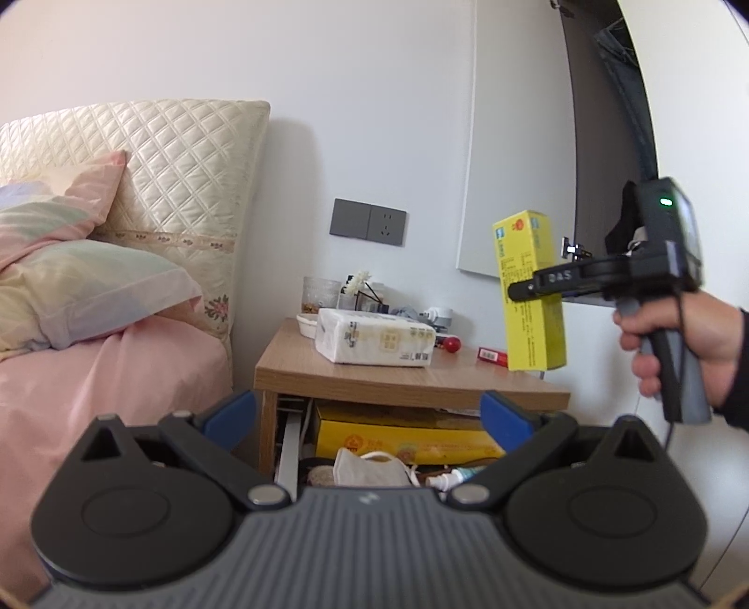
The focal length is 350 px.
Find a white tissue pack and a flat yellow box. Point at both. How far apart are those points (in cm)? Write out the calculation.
White tissue pack: at (374, 339), depth ~ 41.2 cm
Flat yellow box: at (402, 441), depth ~ 38.7 cm
Gap in the image plane ~ 12.3 cm
Depth gap = 41.2 - 38.7 = 2.5 cm
Straight-line distance = sqrt(gap in the image plane**2 + depth gap**2) = sqrt(12.3**2 + 2.5**2) = 12.6 cm
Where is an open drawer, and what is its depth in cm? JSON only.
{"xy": [293, 449], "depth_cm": 32.1}
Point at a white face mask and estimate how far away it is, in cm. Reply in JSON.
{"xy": [369, 471], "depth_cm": 32.8}
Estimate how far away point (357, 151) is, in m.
0.76
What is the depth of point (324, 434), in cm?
36.1
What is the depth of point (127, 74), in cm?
61.3
